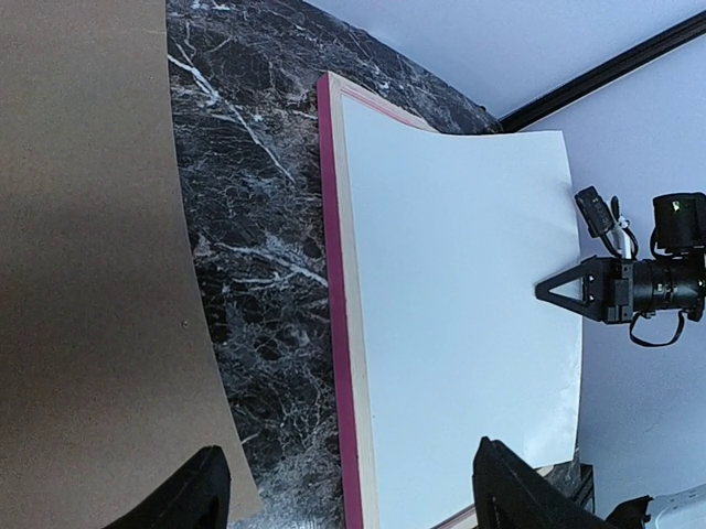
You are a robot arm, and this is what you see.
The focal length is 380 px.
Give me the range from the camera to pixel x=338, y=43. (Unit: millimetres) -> 400 millimetres
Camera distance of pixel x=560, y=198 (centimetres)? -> 37.8 centimetres
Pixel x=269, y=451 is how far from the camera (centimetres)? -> 21.1 centimetres
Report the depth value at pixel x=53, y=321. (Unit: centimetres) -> 15.4 centimetres
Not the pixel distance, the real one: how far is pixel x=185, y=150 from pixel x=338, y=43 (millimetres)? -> 268 millimetres
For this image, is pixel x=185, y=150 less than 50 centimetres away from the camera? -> yes
